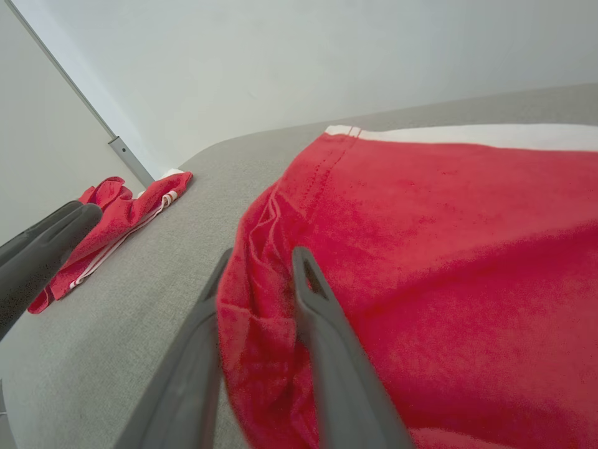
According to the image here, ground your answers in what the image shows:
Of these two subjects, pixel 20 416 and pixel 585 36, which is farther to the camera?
pixel 585 36

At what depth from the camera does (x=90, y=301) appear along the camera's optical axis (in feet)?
0.972

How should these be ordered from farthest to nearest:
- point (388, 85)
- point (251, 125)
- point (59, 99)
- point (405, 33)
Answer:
point (59, 99), point (251, 125), point (388, 85), point (405, 33)

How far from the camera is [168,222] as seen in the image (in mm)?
340

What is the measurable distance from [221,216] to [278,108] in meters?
0.395

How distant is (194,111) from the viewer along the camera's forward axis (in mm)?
755

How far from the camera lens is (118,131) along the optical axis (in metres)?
0.941

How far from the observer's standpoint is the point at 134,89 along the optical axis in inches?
32.06

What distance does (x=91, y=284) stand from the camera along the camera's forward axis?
32.2 cm

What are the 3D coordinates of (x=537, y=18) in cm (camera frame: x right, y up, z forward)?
(26.6, 22.9, 34.2)

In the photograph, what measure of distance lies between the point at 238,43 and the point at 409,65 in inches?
12.37

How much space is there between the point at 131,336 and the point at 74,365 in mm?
68

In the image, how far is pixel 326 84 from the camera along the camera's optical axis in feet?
1.736

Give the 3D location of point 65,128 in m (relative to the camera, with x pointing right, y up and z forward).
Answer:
(-0.679, 0.281, 0.829)

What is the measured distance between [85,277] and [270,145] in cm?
27.5

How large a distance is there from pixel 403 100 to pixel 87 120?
0.900 meters

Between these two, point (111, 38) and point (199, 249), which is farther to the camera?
point (111, 38)

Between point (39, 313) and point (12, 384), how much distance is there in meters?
0.096

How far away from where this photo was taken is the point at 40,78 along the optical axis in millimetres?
766

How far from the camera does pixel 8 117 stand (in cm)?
72.0

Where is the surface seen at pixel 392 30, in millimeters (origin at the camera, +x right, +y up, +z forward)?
(128, 267, 424)

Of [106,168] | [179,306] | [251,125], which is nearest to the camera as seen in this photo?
[179,306]
